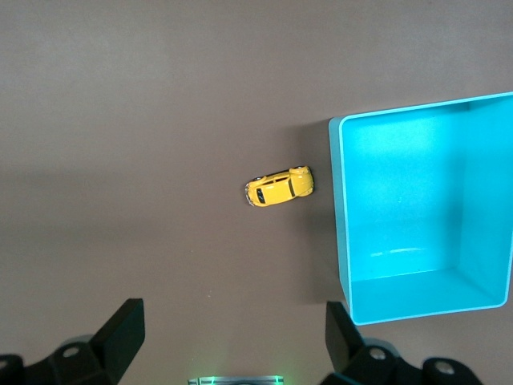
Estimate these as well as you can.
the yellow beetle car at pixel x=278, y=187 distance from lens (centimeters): 48.4
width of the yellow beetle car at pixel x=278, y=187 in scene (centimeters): 4.7
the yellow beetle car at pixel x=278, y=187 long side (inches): 4.3
